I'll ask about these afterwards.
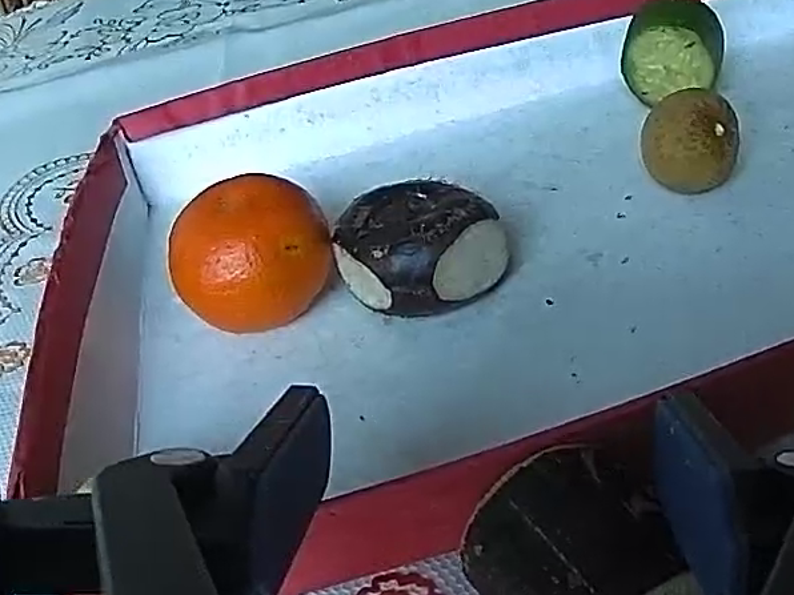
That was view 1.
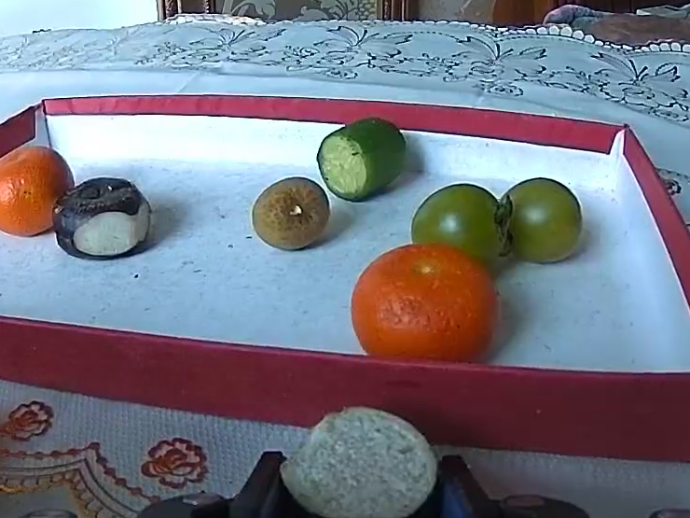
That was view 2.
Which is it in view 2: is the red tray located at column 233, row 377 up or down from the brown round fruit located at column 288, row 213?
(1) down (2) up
(1)
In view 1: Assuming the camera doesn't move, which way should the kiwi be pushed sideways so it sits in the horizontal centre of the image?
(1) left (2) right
(1)
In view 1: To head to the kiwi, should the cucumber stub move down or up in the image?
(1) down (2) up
(1)
